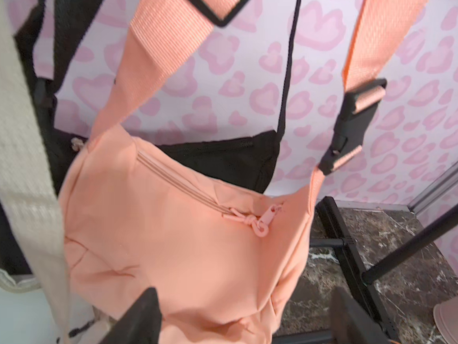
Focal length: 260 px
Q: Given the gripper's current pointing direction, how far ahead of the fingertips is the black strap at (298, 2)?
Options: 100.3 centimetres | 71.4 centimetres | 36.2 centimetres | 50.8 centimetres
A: 36.2 centimetres
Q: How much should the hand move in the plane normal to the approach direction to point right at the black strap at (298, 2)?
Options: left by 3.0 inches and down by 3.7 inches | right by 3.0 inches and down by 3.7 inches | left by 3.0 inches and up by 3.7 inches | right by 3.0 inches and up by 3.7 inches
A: right by 3.0 inches and up by 3.7 inches
